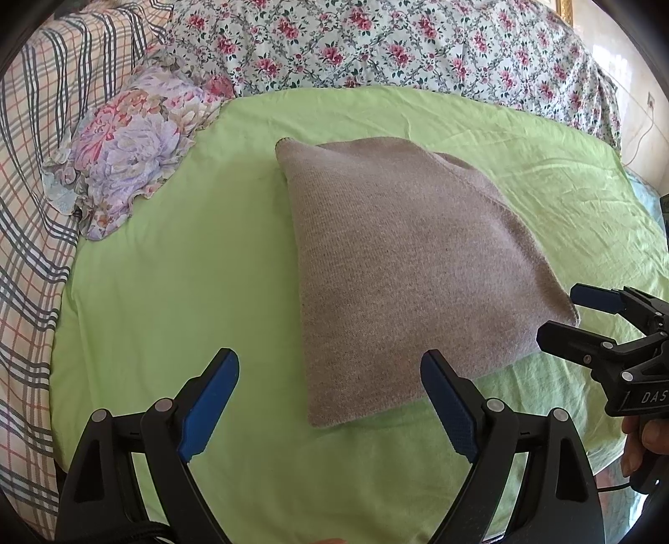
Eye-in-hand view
[request] Could you figure out which of pixel (460, 314) and pixel (204, 383) is farther away?
[reply] Pixel (460, 314)
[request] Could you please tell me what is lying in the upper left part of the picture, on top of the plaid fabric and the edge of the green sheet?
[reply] It is a crumpled piece of fabric with a pink and purple floral print.
[request] How much further from the camera does pixel (147, 302) appear to be than the taupe knit sweater at (402, 268)? Use centimetres.
[reply] 4.0 centimeters
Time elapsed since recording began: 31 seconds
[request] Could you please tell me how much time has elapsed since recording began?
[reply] 31 seconds have elapsed since recording began.
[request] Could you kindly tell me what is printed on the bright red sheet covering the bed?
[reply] The sheet spread across the bed is actually light green rather than red, and it looks plain.
[request] What's the range from the camera to pixel (140, 239)? Use centimetres.
[reply] 26.5 centimeters
[request] please estimate depth for pixel (153, 340)
Use centimetres.
[reply] 18.9 centimeters
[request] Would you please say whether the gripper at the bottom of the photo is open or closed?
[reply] The gripper is open, with its two jaws spread apart.
